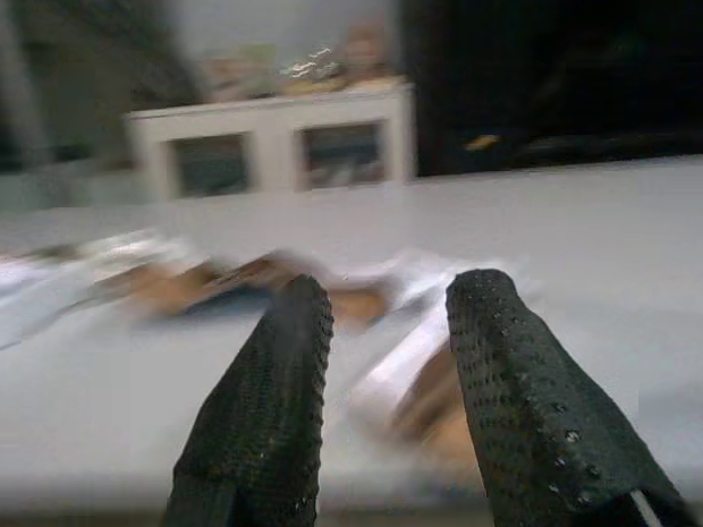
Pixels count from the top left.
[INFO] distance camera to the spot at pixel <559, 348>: 2.7 inches
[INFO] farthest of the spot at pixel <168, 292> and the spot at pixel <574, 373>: the spot at pixel <168, 292>
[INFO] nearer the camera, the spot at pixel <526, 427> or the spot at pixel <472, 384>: the spot at pixel <526, 427>
